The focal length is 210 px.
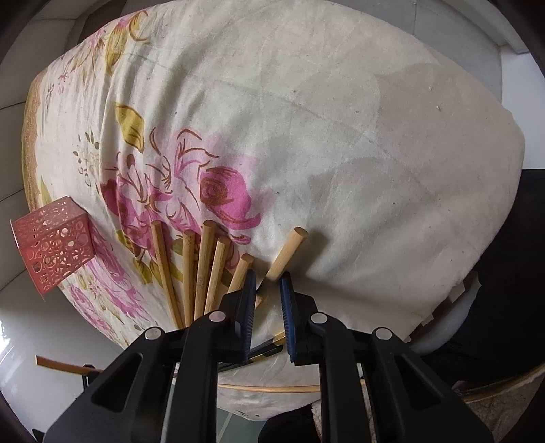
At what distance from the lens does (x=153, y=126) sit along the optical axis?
0.106m

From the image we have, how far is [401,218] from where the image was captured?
89 mm

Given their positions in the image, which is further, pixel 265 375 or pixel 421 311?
pixel 265 375

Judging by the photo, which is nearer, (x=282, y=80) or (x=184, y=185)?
(x=282, y=80)

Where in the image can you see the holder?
(50, 245)

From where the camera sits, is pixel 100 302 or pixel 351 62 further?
pixel 100 302

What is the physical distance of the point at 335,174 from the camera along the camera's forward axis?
0.091m

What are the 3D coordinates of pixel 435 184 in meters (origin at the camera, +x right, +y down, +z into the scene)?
(0.080, -0.020, 0.076)

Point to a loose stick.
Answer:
(61, 365)

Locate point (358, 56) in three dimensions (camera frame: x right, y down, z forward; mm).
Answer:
(39, -74, 63)

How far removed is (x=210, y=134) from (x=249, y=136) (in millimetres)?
22

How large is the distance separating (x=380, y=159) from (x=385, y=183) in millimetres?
12

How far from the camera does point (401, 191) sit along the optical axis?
8.3 cm

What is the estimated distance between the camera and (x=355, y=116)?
0.252 ft

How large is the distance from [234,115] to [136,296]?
221 millimetres

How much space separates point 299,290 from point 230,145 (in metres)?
0.093

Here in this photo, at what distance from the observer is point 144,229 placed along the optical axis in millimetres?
146

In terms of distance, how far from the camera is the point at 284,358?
0.539 ft

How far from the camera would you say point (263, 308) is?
14.1cm
